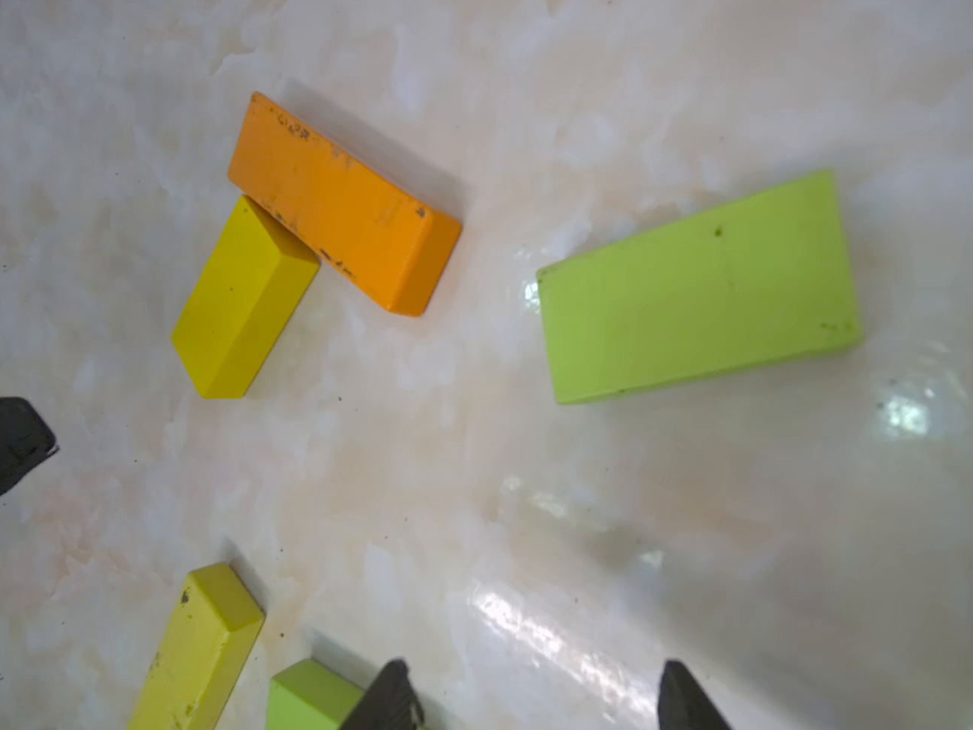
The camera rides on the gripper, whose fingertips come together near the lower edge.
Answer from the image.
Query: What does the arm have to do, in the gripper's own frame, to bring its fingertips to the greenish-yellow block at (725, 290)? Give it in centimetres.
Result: right 3.4 cm, up 6.5 cm and forward 3.5 cm
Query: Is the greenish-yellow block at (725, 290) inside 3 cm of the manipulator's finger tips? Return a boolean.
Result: false
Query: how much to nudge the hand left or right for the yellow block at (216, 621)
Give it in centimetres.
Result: left 11.3 cm
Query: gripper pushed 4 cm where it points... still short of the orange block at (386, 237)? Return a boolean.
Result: true
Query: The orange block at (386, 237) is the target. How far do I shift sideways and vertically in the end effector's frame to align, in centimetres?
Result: left 4.3 cm and up 6.8 cm
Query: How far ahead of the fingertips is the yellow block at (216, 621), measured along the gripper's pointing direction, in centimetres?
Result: about 6.1 cm
